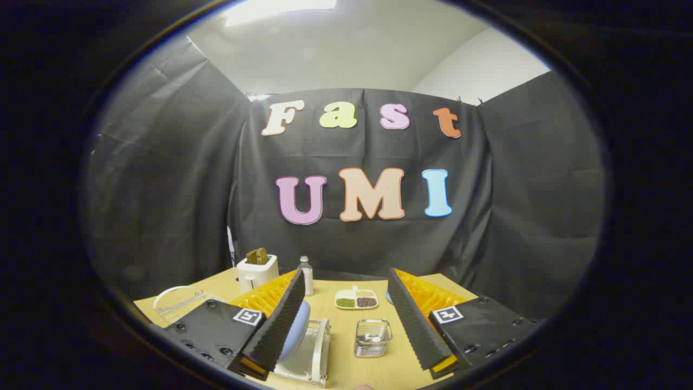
camera to the surface at (414, 115) distance pls
Round it. -> 1.03 metres
What distance is there between the surface at (414, 115) and the surface at (283, 183)? Round it. -> 1.02 metres
What depth would a depth sensor at the camera report for the surface at (280, 177)? Round it. -> 1.02 metres
For this image, determine the depth of the surface at (241, 216). Round it. -> 1.00 metres
Does the surface at (417, 125) lie farther from the camera than the surface at (357, 69)? Reply YES or NO. -> NO
